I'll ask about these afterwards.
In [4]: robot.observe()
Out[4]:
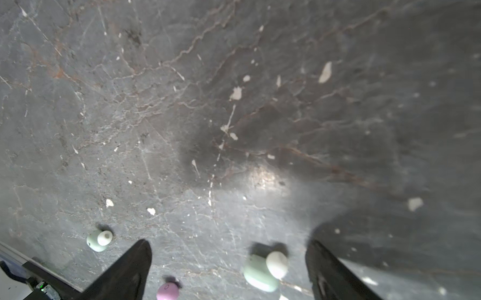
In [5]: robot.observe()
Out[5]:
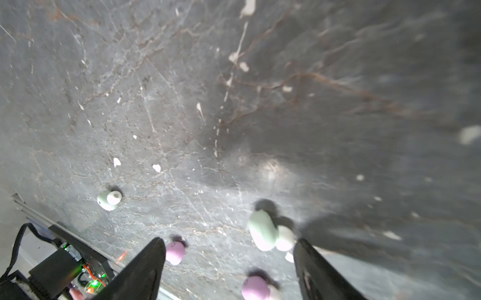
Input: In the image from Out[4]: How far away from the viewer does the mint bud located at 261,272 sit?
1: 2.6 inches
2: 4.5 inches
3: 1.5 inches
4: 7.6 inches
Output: 2
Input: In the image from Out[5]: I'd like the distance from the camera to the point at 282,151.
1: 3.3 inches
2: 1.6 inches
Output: 1
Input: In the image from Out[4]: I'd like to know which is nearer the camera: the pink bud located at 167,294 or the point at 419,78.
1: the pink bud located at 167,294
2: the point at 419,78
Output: 2
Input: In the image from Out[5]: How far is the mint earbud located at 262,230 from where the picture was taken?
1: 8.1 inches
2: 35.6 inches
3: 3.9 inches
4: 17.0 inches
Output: 3
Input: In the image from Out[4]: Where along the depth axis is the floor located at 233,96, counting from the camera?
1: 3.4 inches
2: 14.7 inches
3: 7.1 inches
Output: 1
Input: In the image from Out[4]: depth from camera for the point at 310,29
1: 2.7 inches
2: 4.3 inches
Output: 1
